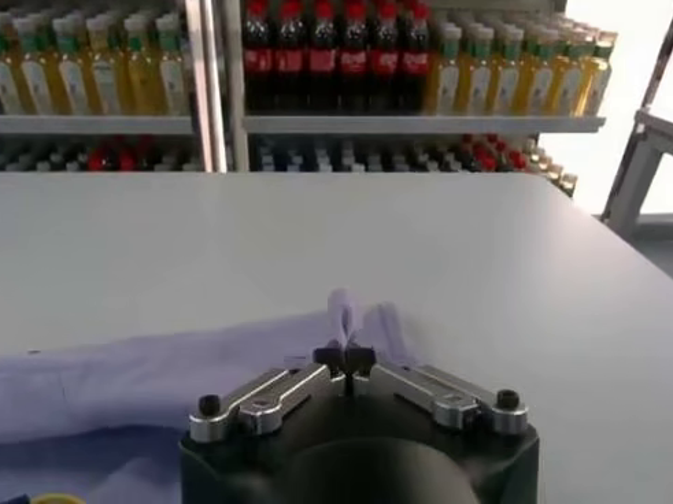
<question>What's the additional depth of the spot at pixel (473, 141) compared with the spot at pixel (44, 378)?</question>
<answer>105.2 centimetres</answer>
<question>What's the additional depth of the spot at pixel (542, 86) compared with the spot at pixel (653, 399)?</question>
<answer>79.0 centimetres</answer>
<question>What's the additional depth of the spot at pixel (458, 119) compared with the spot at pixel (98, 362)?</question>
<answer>79.6 centimetres</answer>
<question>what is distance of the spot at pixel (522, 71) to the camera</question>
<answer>105.5 centimetres</answer>
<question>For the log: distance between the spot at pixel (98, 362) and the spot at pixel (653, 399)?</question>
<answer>34.5 centimetres</answer>
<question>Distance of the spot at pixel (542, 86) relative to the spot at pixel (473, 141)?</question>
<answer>26.5 centimetres</answer>
